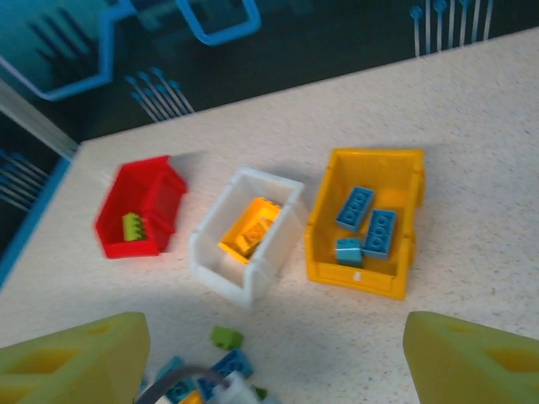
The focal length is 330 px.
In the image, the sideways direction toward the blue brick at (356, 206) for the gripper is right.
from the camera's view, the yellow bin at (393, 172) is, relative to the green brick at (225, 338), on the right.
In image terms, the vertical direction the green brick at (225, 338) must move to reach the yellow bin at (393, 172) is up.
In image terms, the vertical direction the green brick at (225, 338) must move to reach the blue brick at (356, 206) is up.
